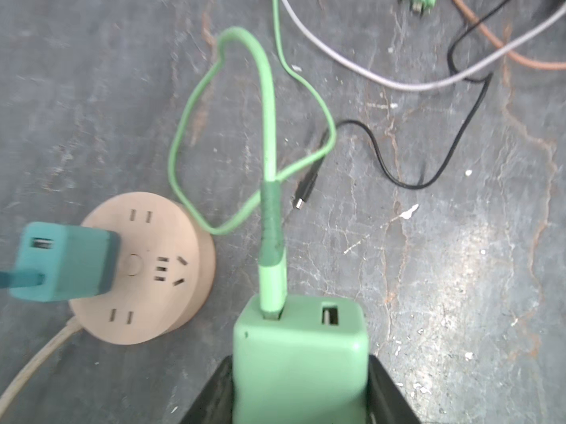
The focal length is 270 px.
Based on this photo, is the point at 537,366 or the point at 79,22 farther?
the point at 79,22

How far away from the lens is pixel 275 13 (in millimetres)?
247

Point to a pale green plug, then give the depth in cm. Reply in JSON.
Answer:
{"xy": [299, 369], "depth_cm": 7.4}

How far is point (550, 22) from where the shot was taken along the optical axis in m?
0.202

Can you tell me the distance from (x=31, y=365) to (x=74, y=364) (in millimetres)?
25

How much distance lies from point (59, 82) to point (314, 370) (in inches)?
13.07

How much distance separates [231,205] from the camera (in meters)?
0.224

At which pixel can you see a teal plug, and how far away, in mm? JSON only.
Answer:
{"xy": [61, 267], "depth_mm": 158}

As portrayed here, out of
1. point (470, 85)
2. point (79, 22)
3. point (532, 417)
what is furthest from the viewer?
point (79, 22)

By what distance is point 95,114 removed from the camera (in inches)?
10.13

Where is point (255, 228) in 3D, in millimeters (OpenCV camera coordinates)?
(-21, 12, 218)

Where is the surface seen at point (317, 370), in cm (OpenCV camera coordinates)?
(1.0, 4.1, 7.4)

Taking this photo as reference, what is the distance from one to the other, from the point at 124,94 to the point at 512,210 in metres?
0.340

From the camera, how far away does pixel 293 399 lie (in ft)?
0.247

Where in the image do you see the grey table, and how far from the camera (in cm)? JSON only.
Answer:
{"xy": [500, 261], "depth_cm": 18.7}

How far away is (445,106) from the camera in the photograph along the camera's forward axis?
21.2 cm

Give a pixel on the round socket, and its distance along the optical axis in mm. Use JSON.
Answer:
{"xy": [168, 302], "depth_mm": 189}

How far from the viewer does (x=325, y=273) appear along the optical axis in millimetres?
204

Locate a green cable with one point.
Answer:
(268,137)

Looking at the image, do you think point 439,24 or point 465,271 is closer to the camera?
point 465,271

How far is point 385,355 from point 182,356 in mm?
153

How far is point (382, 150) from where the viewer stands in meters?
0.213
